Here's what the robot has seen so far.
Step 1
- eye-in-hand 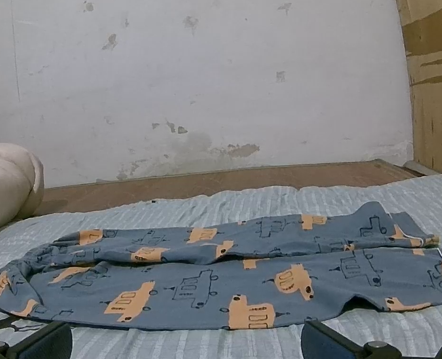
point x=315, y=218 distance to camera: 0.6 m
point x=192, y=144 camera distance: 1.7 m
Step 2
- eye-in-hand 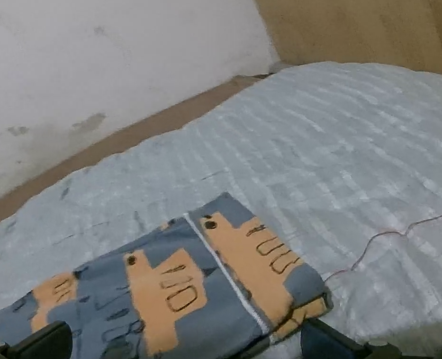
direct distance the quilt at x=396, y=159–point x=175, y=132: 0.4 m
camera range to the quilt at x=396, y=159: 0.2 m
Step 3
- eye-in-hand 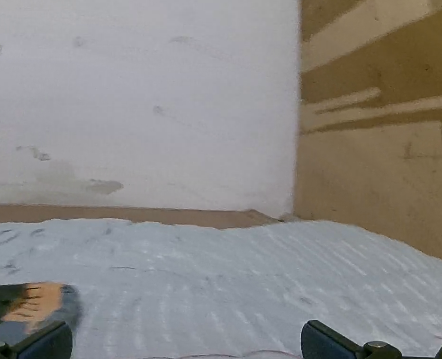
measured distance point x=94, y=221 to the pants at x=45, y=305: 0.4 m
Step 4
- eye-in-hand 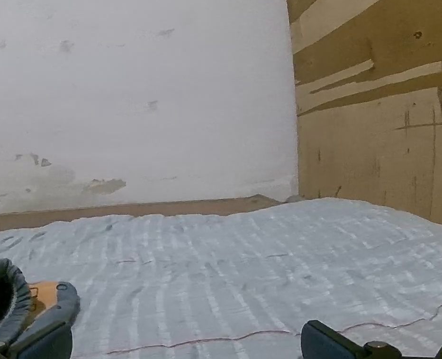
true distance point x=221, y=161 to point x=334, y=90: 0.6 m
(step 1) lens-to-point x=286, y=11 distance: 1.5 m
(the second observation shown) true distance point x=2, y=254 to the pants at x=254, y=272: 0.4 m
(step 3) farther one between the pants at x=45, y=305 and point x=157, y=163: point x=157, y=163
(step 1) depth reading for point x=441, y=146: 1.2 m
